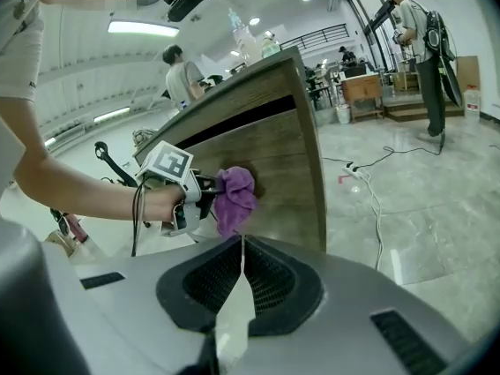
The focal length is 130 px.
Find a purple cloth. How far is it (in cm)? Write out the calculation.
Position in the image: (235, 206)
Endpoints: (231, 168), (238, 225)
Size in pixels = √((238 − 231)² + (225 − 168)²) = 57 px
True size ≈ 14.2 cm
Depth = focal length × true size / size in pixels = 130 × 14.2 / 57 = 32.4 cm
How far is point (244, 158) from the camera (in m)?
0.29
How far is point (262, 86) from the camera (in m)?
0.20
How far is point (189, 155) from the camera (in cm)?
24.0
